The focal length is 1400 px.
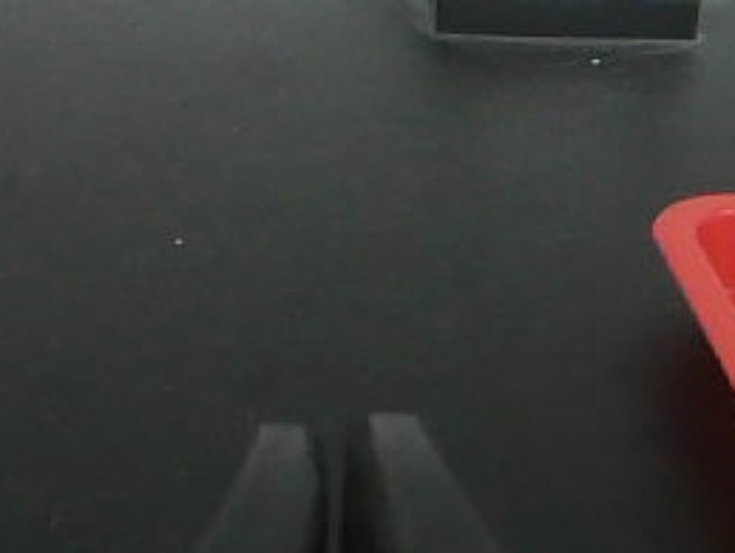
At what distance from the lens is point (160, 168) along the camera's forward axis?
597 mm

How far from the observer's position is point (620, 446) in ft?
1.40

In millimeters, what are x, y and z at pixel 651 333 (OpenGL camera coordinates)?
(98, -19, -486)

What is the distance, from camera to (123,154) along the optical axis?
0.61m

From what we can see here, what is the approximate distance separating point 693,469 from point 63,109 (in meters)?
0.36

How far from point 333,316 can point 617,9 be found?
348 mm

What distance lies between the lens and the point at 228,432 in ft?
1.40

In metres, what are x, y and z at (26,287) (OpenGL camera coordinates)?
(-0.122, -0.004, -0.500)

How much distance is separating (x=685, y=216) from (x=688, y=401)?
0.08 metres

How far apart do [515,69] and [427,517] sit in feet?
2.11

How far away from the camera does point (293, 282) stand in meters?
0.51

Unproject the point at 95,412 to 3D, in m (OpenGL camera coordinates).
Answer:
(-0.084, -0.042, -0.433)

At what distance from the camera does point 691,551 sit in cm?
38.5

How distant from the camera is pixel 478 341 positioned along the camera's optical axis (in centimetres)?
47.7

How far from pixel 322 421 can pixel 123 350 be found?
3.04 inches

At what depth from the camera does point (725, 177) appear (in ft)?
2.00

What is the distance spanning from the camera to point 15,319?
0.48 metres

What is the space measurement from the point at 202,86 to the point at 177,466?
0.31 metres
